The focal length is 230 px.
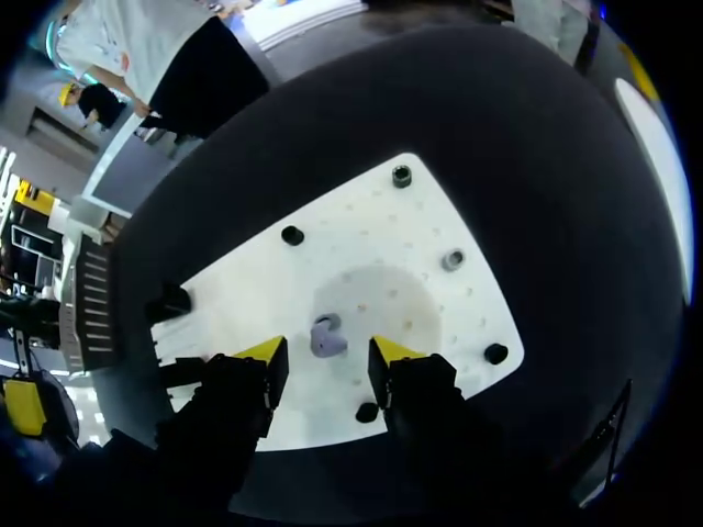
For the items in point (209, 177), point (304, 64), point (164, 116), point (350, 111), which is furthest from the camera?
point (304, 64)

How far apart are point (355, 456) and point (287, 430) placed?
49mm

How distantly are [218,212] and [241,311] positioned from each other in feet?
0.314

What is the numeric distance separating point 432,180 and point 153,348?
0.309 metres

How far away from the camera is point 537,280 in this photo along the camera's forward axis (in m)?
0.104

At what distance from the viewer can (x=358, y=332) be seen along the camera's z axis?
5.03 inches

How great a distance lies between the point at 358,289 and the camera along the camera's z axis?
0.134 m

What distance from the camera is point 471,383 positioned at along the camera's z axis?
101 millimetres

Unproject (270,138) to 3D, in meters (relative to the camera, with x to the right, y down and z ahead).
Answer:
(-0.063, -0.111, 0.193)

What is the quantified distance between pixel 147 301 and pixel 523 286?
349 mm

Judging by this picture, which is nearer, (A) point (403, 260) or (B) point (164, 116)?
(A) point (403, 260)

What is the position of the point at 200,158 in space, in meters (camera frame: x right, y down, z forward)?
(-0.165, -0.117, 0.226)

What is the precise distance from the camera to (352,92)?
0.180 metres

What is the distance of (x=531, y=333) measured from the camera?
0.325 feet

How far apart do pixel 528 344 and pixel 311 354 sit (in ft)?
0.448

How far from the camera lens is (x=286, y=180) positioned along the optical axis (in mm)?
174

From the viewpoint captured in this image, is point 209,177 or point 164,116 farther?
point 164,116

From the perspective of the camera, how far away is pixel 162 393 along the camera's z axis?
0.166 meters

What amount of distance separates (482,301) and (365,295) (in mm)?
69

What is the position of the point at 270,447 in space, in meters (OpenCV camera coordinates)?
(-0.050, 0.142, 0.124)

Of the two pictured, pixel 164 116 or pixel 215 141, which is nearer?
pixel 215 141

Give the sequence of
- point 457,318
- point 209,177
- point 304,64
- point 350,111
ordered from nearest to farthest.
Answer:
point 457,318
point 350,111
point 209,177
point 304,64

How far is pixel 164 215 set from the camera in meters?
0.224
